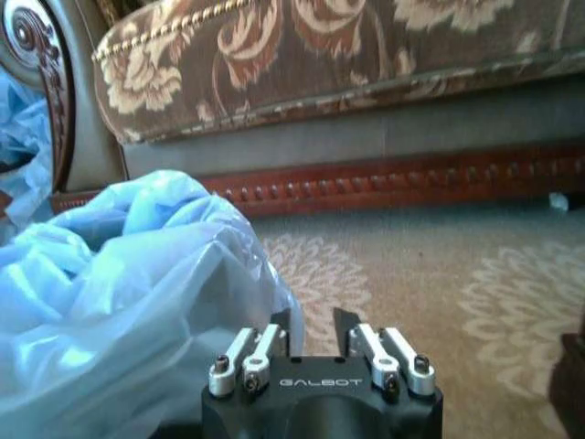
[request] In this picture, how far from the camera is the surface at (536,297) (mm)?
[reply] Depth: 507 mm.
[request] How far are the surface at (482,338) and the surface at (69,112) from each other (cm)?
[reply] Approximately 98.9 cm.
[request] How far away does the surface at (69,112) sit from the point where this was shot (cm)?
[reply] It's roughly 75.6 cm from the lens.
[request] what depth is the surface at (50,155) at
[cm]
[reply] Its depth is about 103.1 cm.
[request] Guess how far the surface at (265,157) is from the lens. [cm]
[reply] 70.9 cm.
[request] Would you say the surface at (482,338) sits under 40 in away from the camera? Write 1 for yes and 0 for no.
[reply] 1
